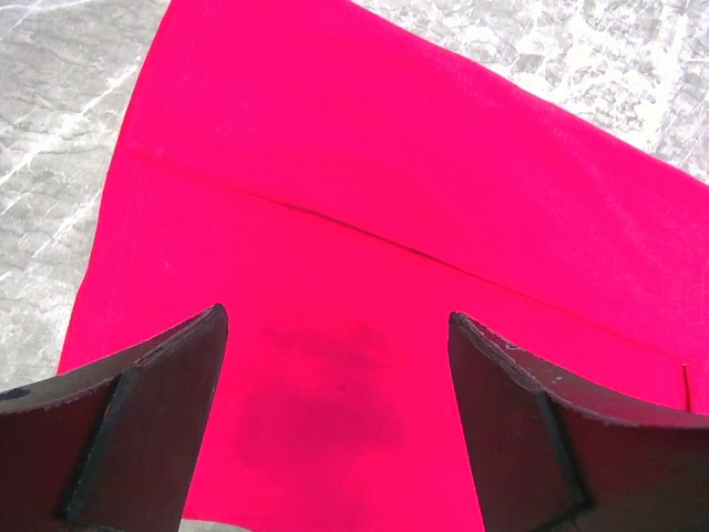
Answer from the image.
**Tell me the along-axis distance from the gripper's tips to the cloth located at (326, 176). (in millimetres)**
It's 130 mm.

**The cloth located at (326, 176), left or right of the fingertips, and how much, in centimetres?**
For the cloth located at (326, 176): 1.2 cm to the left.

